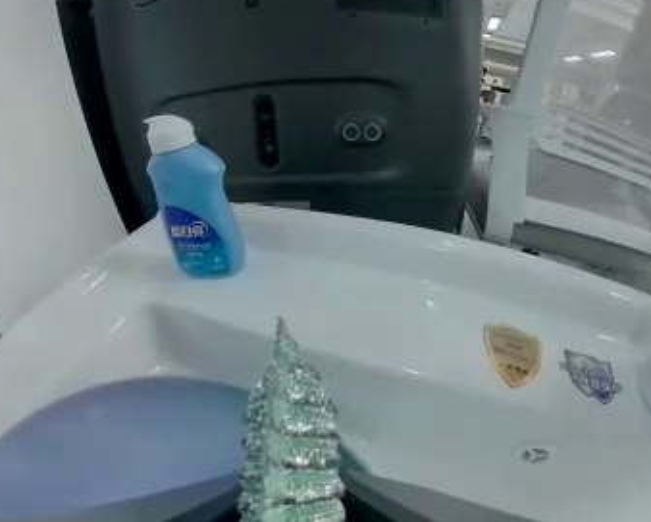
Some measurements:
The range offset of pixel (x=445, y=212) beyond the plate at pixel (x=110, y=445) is 31cm.
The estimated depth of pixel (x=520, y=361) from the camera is 15cm.
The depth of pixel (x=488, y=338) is 16cm.
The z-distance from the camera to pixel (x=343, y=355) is 16cm.
